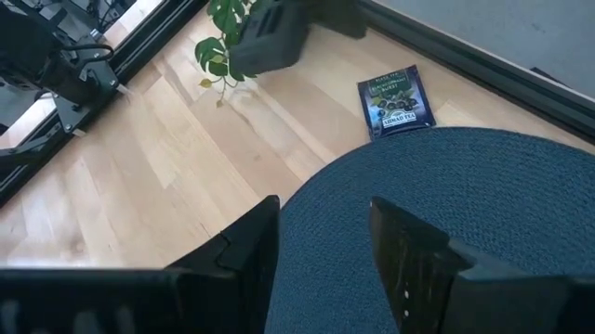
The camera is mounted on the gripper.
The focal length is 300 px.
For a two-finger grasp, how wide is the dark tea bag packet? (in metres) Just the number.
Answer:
0.063
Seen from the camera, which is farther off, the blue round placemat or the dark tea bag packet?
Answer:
dark tea bag packet
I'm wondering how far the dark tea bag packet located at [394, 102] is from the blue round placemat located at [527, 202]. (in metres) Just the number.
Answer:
0.148
